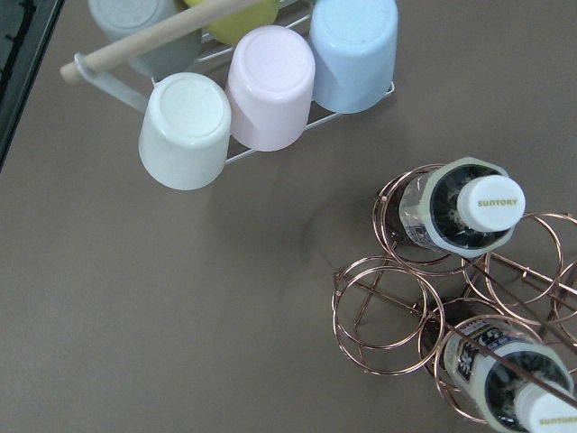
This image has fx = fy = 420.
Judging from the image, how far is the spot at pixel (410, 338) from the spot at pixel (262, 231)? (Unit: inches) A rough figure will do. Number only. 8
Pick the nearer of the spot at pixel (262, 231) and the spot at pixel (291, 44). spot at pixel (291, 44)
Less than 12 inches between the lens and the spot at pixel (500, 284)? True or false? False
please estimate depth for the spot at pixel (410, 338)
(Unit: inches) A rough figure will do. Number only. 17
Straight-line distance, the spot at pixel (500, 284) to the spot at pixel (225, 330)? (Unit: inches) A rough figure will do. Number only. 12
What's the depth of the spot at pixel (225, 330) in this frame? (Unit: inches) A rough figure will do. Number only. 19
Based on this photo, what's the distance between the spot at pixel (275, 192) and the spot at pixel (291, 44)? (Unit: inches) A rough figure will do. Number only. 8
